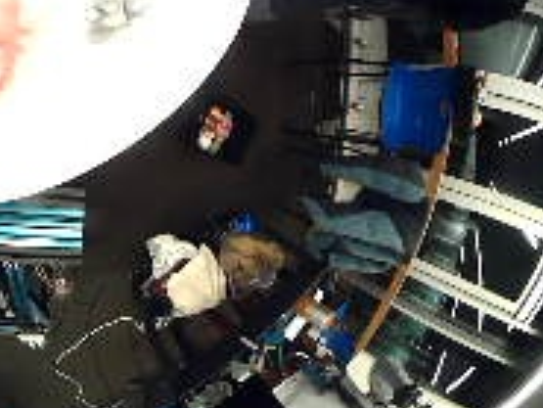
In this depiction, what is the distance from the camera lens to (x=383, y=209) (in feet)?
4.115

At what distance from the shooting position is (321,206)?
1271 millimetres

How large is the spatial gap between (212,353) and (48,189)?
2.583 ft

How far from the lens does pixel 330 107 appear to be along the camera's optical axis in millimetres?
1994

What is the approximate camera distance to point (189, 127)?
3.558ft

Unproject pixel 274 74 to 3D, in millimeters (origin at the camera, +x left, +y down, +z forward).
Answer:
(-47, -909, 1401)

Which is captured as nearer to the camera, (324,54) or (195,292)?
(195,292)

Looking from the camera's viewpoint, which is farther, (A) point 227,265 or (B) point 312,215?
(B) point 312,215

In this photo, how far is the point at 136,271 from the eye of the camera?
111.5cm

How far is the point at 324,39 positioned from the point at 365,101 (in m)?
0.819

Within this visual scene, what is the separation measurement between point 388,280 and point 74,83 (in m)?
3.853

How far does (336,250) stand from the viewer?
1.370 metres

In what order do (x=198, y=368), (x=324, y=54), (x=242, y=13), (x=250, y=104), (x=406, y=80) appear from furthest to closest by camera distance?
(x=324, y=54), (x=250, y=104), (x=406, y=80), (x=198, y=368), (x=242, y=13)

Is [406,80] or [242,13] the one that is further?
[406,80]

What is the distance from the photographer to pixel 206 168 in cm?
124.8

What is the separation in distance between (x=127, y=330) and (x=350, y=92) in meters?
2.874

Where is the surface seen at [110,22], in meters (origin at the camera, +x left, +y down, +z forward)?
(0.230, -0.268, 0.196)

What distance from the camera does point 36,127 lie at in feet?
0.661

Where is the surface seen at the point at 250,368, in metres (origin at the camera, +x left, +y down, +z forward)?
(0.049, 0.583, 0.676)

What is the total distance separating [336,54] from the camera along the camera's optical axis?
72.65 inches

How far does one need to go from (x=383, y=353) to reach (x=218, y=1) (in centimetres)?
502.0

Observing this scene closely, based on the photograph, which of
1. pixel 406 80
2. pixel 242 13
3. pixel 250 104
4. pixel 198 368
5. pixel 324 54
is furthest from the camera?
pixel 324 54

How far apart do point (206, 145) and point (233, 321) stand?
1.216 m
